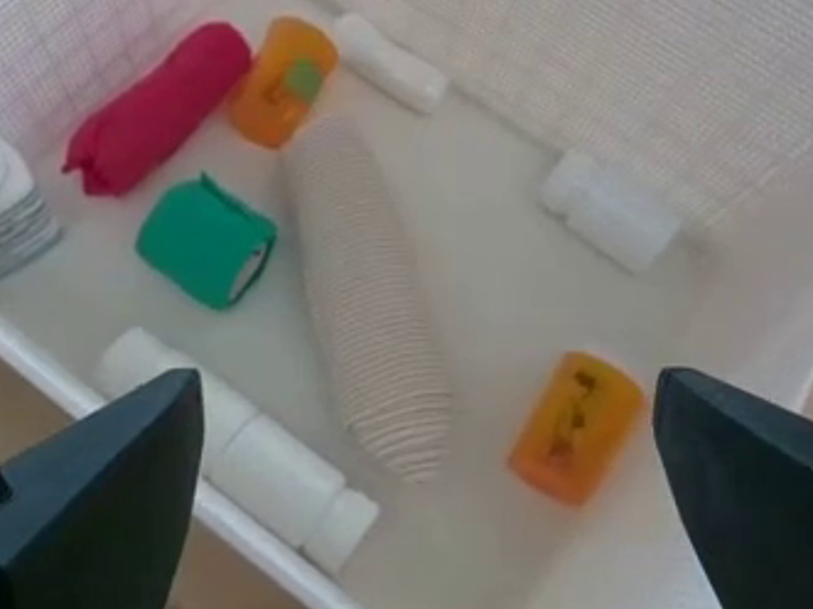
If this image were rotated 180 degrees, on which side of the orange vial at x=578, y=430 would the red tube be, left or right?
Right.
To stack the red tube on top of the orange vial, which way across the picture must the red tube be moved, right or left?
Right.
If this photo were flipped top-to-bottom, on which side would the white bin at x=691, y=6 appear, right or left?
Right.
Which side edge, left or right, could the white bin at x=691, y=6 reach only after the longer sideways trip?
Left.
